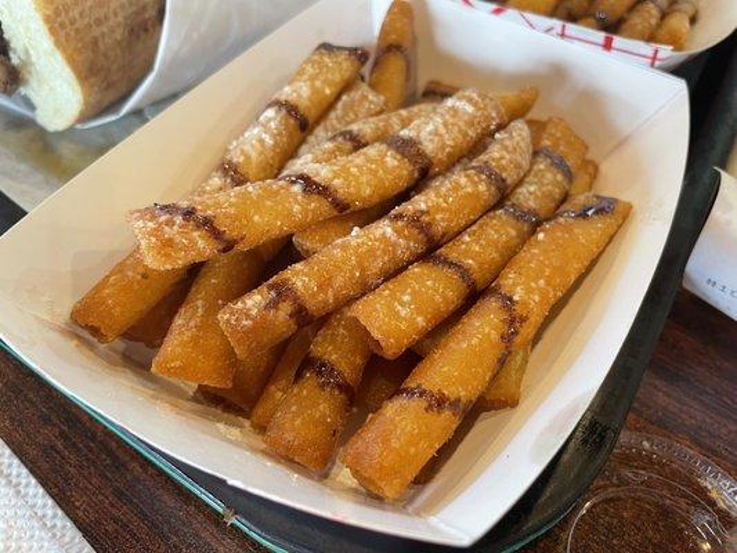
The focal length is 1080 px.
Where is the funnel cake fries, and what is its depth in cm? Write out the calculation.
Pixel: (322, 185)
Edges: (143, 252), (535, 97)
Span in the image = sqrt((535 - 143)**2 + (252 - 97)**2) = 422 px
Real span ~ 10.5 cm
Distance = focal length * real span / span in the image = 1080 * 10.5 / 422 = 26.9 cm
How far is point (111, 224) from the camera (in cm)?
29.2
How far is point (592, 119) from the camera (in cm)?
33.6
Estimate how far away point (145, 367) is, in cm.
28.0
